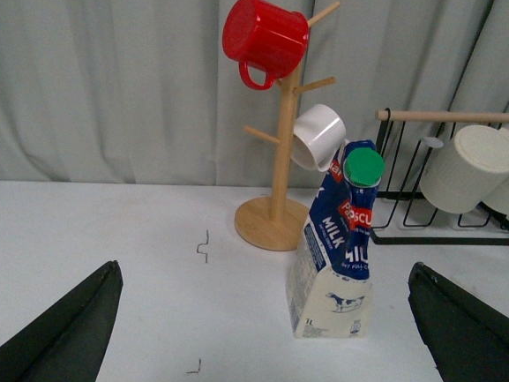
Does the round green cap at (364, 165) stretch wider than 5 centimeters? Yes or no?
no
